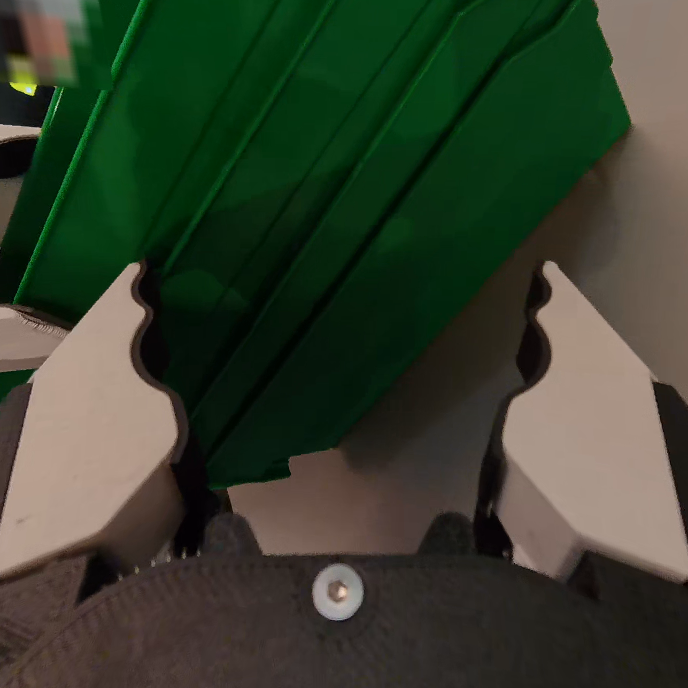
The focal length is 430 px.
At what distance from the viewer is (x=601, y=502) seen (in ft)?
0.22

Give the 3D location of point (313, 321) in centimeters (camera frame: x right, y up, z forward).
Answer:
(-1.2, 1.1, 17.7)

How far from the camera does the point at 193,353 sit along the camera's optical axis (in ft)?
0.54

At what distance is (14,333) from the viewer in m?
0.13

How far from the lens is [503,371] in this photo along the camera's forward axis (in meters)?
0.23

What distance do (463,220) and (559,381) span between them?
0.359ft

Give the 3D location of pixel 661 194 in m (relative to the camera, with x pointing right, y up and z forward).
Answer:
(0.138, 0.066, 0.180)

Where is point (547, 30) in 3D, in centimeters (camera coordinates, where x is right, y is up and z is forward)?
(6.6, 10.1, 12.7)

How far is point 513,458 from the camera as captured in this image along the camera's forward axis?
72mm

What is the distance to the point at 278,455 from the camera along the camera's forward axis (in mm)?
254

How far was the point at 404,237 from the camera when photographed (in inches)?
6.54

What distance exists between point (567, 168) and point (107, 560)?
0.21m

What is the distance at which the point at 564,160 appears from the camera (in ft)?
0.59

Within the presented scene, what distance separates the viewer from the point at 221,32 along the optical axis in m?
0.10
